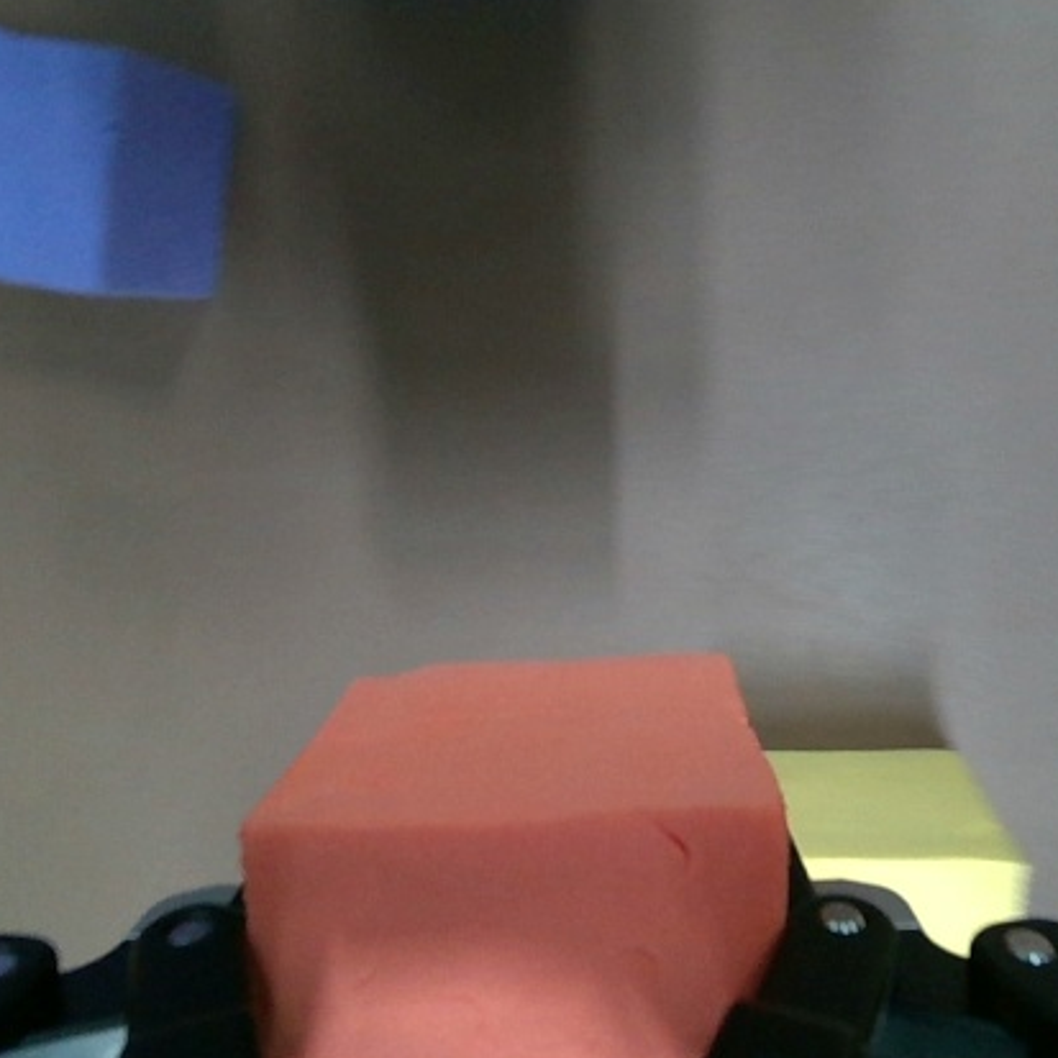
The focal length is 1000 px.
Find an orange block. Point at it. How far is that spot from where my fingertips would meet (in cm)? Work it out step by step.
Where the fingertips would meet: pixel (542, 816), depth ≈ 16.4 cm
Orange block: pixel (513, 862), depth ≈ 10.7 cm
Forward = object depth - fingertip depth = 10.7 - 16.4 = -5.7 cm
Right of the fingertips ≈ 0.1 cm
Down from the fingertips ≈ -1.6 cm
Total distance = sqrt(forward^2 + right^2 + down^2) = sqrt((-5.7)^2 + 0.1^2 + (-1.6)^2) = 5.9 cm
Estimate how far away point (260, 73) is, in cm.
27.8
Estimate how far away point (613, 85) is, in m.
0.272
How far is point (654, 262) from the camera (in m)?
0.279
